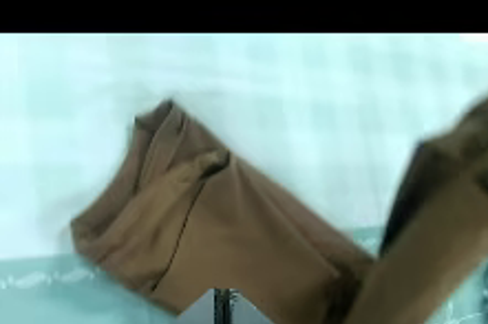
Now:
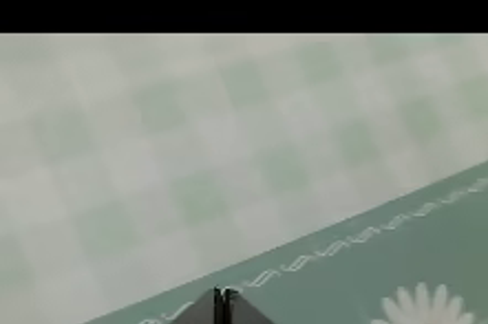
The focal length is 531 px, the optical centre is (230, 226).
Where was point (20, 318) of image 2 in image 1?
[71, 230]
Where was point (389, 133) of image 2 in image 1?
[353, 181]
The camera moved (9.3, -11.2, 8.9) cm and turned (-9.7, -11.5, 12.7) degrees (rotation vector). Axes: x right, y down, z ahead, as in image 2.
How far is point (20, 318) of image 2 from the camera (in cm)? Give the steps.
Match in image 1: (71, 230)
Lens distortion: small
Without the rotation = (71, 230) rotated by (9.7, 11.5, -12.7) degrees = (175, 164)
Shift in x = 175 - 20 = 155 px
Pixels from centre = 175 - 230 = -55 px
Depth = (focal length * move right - pixels from centre * move ahead) / shift = (531 * 9.3 - (-55) * 8.9) / 155 = (4938.3 - (-489.5)) / 155 = 5427.8 / 155 = 35.0 cm
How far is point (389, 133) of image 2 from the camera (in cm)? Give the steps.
Match in image 1: (353, 181)
Lens distortion: small
Without the rotation = (353, 181) rotated by (9.7, 11.5, -12.7) degrees = (453, 40)
Shift in y = 40 - 133 = -93 px
Pixels from centre = 40 - 226 = -186 px
Depth = (focal length * move down - pixels from centre * move ahead) / shift = (531 * (-11.2) - (-186) * 8.9) / (-93) = (-5947.2 - (-1655.4)) / (-93) = -4291.8 / (-93) = 46.1 cm
